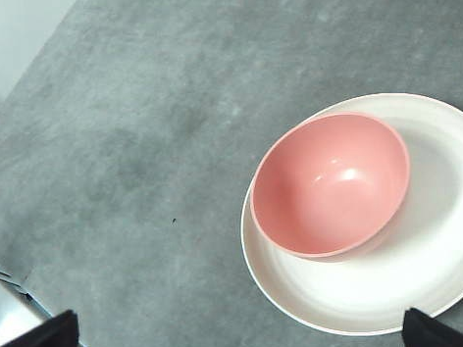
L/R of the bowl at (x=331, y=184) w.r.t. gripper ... right
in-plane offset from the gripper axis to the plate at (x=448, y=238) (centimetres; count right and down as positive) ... (+15, +6)
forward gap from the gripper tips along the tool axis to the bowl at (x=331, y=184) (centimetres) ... 26
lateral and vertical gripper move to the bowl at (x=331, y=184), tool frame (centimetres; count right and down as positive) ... (+8, +4)
